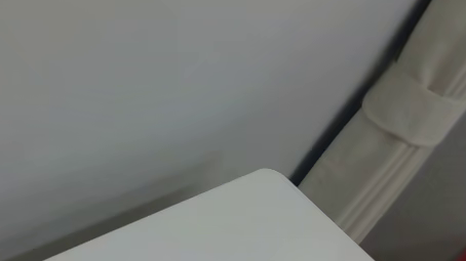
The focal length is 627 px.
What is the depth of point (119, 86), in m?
0.62
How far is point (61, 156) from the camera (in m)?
0.64
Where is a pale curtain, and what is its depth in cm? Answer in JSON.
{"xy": [427, 107], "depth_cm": 119.4}
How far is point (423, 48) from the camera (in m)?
1.15
